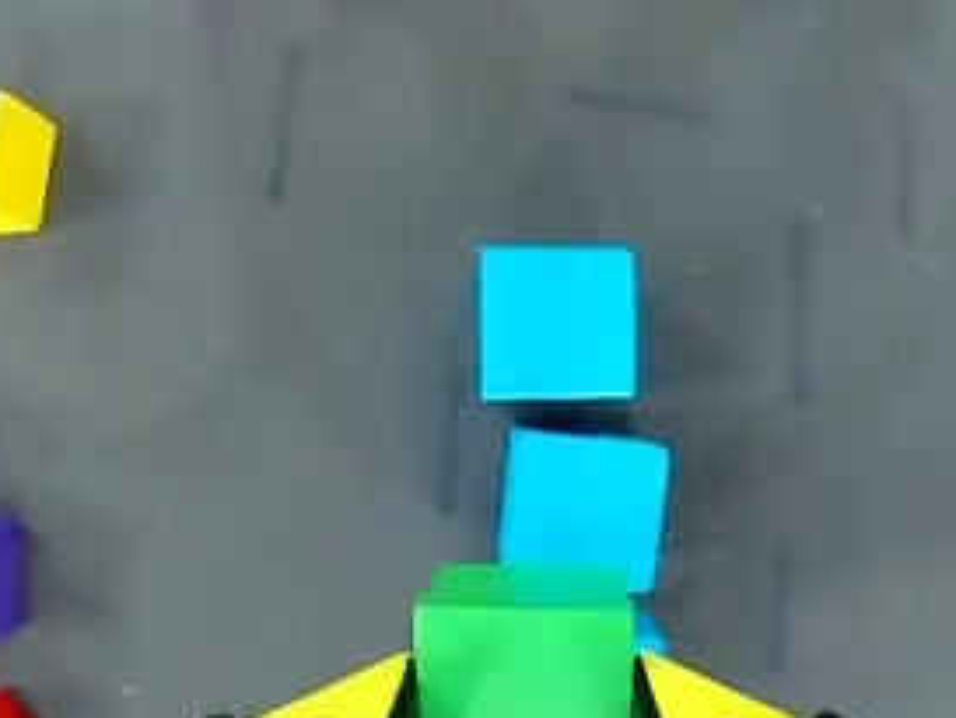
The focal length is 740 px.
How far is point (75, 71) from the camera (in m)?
0.160
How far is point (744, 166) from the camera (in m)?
0.173
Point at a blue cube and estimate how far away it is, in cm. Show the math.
Pixel: (555, 306)
Endpoints: (556, 246), (556, 401)
Size in the image = 401 − 246 = 155 px
True size ≈ 3.0 cm
Distance = focal length × true size / size in the image = 740 × 3.0 / 155 = 14.3 cm
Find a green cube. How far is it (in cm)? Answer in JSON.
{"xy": [523, 649], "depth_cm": 9.3}
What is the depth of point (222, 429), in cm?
16.4
